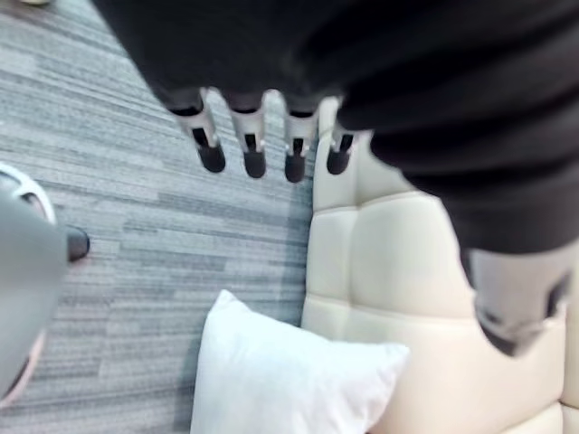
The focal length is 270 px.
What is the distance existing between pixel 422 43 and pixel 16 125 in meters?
0.604

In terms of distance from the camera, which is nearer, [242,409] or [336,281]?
[242,409]

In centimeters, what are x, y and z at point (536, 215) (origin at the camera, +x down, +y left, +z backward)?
(-0.3, -6.9, -7.9)

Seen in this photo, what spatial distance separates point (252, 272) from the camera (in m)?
0.610

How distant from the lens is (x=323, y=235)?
577 millimetres

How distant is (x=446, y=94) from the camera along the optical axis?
66 mm

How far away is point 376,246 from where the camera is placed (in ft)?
1.453

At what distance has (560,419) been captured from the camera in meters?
0.589

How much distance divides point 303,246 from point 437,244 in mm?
344

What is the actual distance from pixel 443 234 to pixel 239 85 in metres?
0.388

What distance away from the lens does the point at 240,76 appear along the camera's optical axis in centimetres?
7.7

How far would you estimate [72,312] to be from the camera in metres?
0.450

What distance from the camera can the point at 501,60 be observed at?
2.46 inches

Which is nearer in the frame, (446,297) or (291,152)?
(291,152)

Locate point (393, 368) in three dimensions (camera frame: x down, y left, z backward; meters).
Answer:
(0.179, -0.122, -0.344)

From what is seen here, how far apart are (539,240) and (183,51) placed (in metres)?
0.114

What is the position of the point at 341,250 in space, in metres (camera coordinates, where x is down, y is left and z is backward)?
(0.047, -0.085, -0.517)

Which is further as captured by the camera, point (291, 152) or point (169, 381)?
point (169, 381)

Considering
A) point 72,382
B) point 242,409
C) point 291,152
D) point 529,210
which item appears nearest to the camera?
point 529,210

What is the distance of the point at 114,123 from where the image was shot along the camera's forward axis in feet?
1.612

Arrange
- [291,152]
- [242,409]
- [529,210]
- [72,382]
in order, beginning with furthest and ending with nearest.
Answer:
[72,382] → [242,409] → [291,152] → [529,210]

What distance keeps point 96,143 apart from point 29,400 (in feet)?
1.391

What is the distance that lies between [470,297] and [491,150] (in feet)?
1.300
